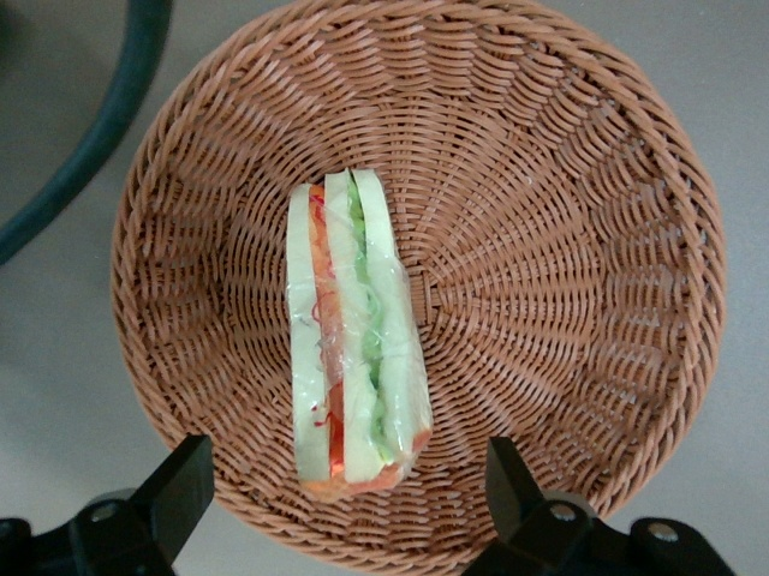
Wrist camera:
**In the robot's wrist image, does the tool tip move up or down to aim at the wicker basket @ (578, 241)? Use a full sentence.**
As shown by the wrist cam, the gripper reaches the wicker basket in aim by moving up.

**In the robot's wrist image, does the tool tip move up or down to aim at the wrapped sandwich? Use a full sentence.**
As shown by the wrist cam, the gripper reaches the wrapped sandwich in aim by moving up.

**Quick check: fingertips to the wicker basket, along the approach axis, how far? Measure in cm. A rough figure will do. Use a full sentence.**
The approach depth from the fingertips to the wicker basket is about 9 cm.

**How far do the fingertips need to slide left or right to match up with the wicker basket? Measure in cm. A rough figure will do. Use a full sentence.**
The off-center distance of the wicker basket from the gripper centerline is 11 cm right.

